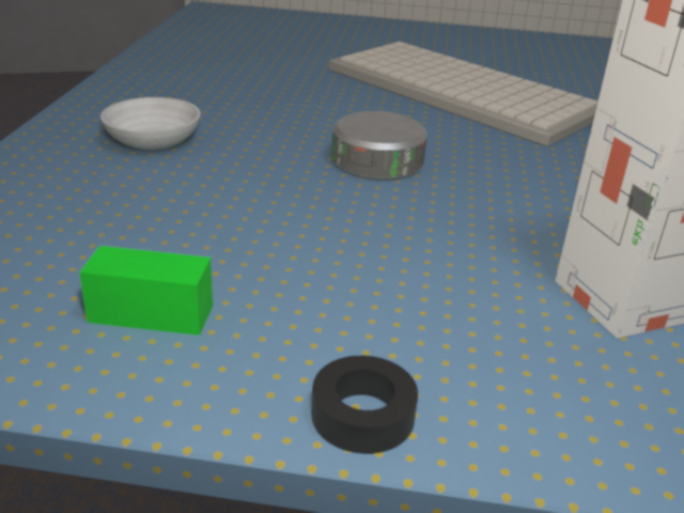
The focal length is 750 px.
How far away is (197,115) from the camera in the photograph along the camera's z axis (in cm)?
69.6

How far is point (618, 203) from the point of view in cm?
46.1

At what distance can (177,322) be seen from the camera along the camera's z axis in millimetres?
459

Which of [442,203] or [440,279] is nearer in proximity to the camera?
[440,279]

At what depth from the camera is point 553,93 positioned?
83.3 cm

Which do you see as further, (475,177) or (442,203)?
(475,177)

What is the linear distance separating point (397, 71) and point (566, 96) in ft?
0.632

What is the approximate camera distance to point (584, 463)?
38.9 centimetres

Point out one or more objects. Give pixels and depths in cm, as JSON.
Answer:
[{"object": "block", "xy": [148, 290], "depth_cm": 44.9}, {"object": "can", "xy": [378, 145], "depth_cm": 64.2}, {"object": "bowl", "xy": [151, 120], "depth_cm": 72.9}, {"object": "keyboard", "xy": [471, 91], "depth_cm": 82.4}]

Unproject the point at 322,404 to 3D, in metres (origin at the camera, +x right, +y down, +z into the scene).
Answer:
(-0.010, 0.077, 0.389)

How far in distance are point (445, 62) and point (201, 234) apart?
466mm

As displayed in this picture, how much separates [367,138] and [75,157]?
0.260 meters

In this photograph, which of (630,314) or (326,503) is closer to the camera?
(326,503)

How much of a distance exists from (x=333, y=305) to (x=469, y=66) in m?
0.503

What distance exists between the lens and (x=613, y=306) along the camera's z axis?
479 mm

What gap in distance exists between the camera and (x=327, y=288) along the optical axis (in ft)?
1.686

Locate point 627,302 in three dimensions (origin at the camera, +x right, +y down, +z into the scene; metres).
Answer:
(0.177, 0.029, 0.466)

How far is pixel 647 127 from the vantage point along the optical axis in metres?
0.429
